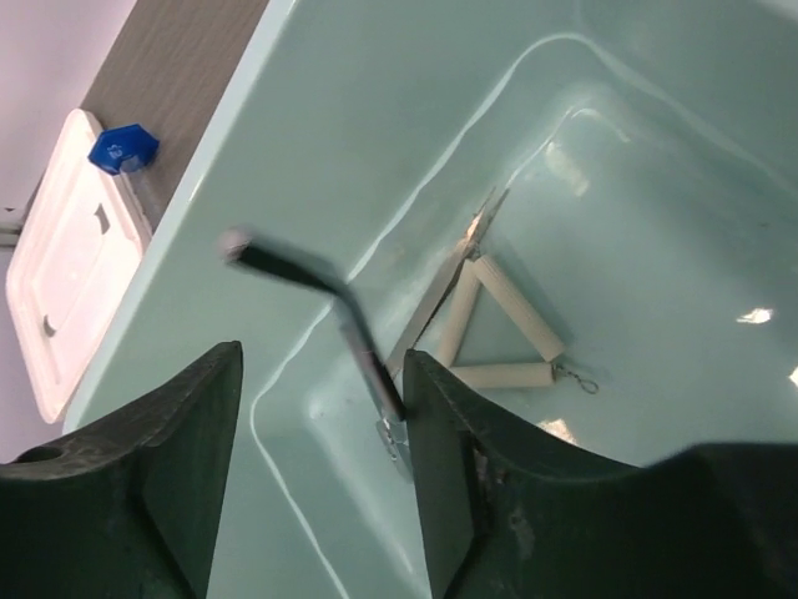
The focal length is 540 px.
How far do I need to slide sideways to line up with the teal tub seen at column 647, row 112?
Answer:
12.3 cm right, more or less.
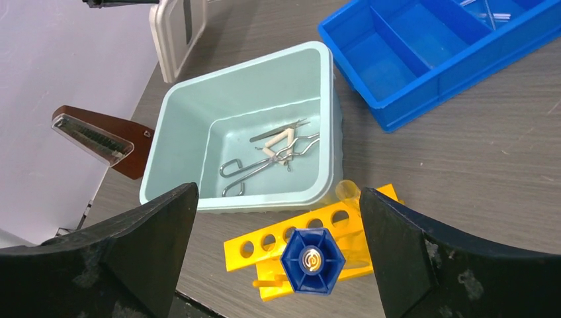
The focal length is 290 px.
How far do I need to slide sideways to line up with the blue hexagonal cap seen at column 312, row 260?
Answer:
2.8 cm right, more or less.
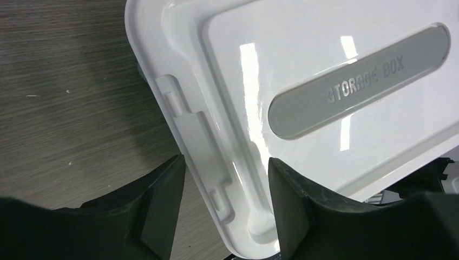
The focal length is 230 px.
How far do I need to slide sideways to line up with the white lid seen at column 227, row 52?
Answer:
0.2 cm right, more or less.
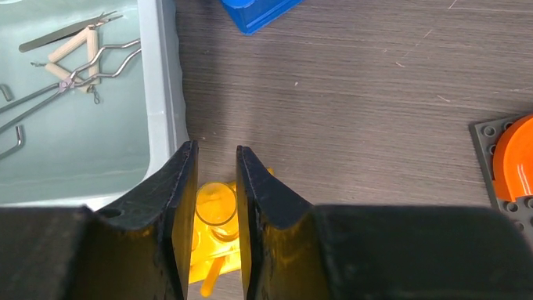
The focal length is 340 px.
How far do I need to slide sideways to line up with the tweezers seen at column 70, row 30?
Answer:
15.9 cm left, more or less.
